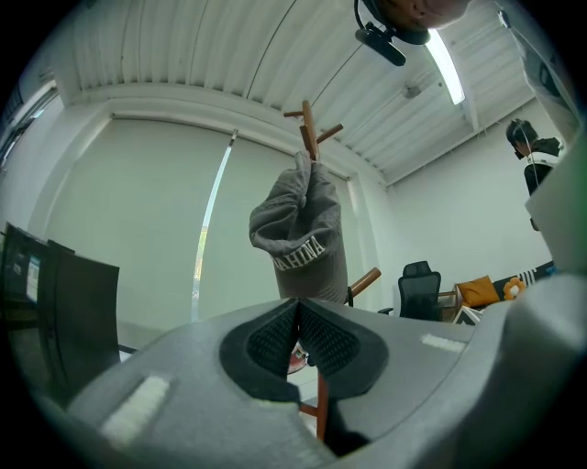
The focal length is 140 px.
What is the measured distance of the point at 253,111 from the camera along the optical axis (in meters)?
1.15

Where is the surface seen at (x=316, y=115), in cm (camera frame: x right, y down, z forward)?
(25.6, -139.0, 134.2)

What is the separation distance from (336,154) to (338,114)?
491mm

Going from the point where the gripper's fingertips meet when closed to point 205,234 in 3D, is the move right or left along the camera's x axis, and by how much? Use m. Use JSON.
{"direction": "left", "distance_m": 0.640}

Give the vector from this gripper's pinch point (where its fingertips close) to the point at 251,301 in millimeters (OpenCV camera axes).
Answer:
(-318, 440, 797)

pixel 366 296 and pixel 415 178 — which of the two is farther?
pixel 415 178

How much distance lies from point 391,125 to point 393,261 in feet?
5.96

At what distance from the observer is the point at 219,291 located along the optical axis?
821mm

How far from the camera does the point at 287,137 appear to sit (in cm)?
136.4

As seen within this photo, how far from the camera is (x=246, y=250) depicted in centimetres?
99.7

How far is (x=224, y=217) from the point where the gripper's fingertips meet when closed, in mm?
1045

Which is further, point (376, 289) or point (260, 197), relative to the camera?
point (376, 289)

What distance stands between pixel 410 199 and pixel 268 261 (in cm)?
233.5

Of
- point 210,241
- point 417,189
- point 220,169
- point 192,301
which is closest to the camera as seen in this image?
point 192,301

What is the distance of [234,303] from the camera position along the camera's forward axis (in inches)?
33.25

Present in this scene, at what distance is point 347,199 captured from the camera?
1.80 m

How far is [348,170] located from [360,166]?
0.24m

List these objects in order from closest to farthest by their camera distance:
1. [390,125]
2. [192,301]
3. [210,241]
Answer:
[192,301] < [210,241] < [390,125]

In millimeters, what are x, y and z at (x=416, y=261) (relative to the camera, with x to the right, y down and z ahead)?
(1802, 425, 1649)

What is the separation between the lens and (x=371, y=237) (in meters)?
1.55

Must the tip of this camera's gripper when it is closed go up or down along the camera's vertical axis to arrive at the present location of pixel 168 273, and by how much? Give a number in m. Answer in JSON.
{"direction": "down", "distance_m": 0.204}

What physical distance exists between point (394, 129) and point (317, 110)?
1.07 metres

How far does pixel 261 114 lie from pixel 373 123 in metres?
1.36

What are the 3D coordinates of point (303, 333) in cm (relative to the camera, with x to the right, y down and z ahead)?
(0.6, 7.9, 9.4)

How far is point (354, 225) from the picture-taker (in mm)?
1705

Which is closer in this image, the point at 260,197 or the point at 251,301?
the point at 251,301

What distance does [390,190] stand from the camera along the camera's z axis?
211.3 centimetres
